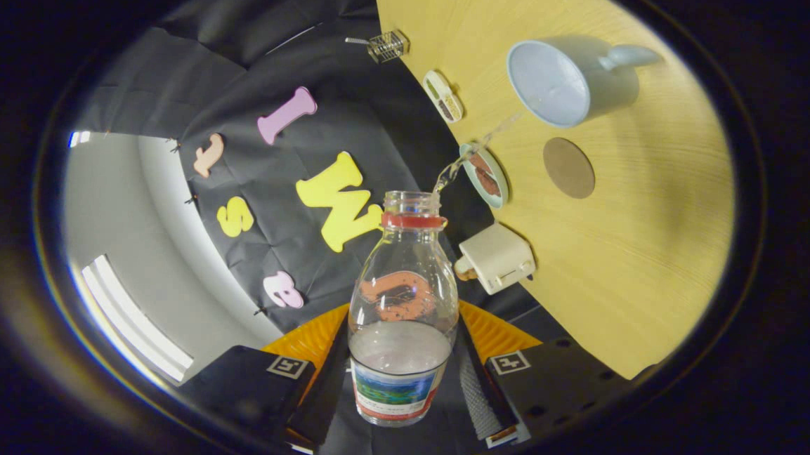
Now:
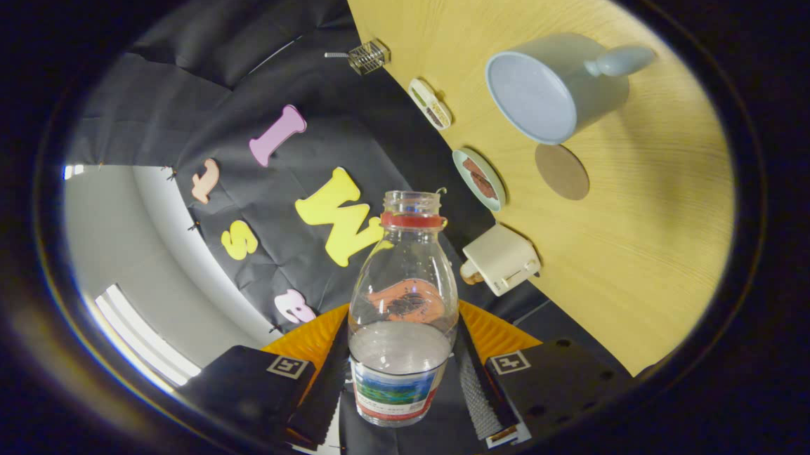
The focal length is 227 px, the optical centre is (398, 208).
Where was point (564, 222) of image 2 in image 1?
[564, 222]
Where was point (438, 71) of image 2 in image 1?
[455, 65]
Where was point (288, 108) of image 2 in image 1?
[300, 90]
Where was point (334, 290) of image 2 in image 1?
[325, 275]
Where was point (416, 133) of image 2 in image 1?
[425, 125]
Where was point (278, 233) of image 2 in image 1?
[275, 213]
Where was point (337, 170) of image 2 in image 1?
[342, 154]
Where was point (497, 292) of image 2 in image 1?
[490, 290]
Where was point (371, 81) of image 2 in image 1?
[386, 71]
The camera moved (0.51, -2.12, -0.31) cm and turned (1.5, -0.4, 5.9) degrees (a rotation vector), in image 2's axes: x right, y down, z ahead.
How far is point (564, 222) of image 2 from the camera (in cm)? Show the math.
In image 1: (564, 222)
Lens distortion: too large to triangulate
Depth ≈ 30.8 cm
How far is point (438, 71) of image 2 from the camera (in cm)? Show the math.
In image 1: (455, 65)
Lens distortion: too large to triangulate
Depth ≈ 33.9 cm
